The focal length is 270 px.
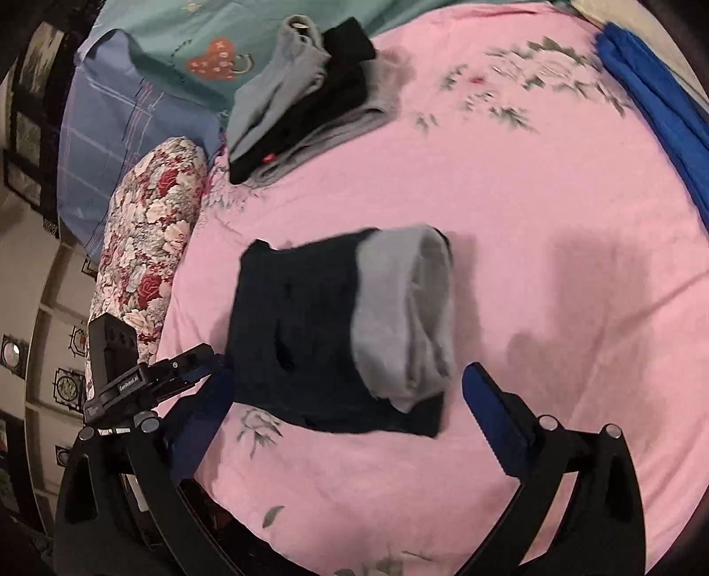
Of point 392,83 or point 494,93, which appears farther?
point 392,83

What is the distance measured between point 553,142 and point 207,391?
323 millimetres

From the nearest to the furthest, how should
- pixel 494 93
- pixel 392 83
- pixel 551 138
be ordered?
pixel 551 138 < pixel 494 93 < pixel 392 83

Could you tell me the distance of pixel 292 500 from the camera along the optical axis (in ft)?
0.587

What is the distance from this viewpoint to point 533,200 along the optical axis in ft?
0.600

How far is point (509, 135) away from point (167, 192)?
2.315 feet

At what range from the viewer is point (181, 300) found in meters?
0.498

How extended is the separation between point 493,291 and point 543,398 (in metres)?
0.085

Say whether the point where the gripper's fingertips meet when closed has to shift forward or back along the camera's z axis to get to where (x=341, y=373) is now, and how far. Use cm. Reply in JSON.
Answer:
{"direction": "forward", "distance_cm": 4.4}

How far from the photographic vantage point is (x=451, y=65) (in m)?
0.278

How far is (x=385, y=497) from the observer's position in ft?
0.497

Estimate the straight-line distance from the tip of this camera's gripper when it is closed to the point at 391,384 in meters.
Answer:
0.036

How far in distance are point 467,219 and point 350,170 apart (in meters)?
0.173

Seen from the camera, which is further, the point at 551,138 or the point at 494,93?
the point at 494,93

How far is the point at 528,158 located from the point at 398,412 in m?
0.246

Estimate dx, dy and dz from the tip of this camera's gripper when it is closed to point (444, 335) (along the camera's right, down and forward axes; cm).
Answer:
(5.9, -0.7, 3.8)

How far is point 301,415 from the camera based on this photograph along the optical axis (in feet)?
0.635

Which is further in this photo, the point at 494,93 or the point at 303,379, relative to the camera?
the point at 494,93

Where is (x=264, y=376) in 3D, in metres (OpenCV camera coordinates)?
(-0.071, 0.071, 0.209)

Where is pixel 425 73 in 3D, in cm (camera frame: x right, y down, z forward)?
(11.0, -32.1, 30.1)

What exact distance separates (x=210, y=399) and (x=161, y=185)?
690 millimetres

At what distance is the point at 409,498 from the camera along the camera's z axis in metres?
0.144

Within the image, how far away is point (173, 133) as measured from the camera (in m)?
0.570

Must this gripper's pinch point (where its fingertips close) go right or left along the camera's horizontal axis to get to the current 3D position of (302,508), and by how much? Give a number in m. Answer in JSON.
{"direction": "left", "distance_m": 0.042}

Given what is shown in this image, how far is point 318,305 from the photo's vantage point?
0.194m

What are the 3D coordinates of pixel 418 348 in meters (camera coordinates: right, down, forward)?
(0.039, 0.034, 0.150)

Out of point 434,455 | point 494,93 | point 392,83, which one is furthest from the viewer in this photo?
point 392,83
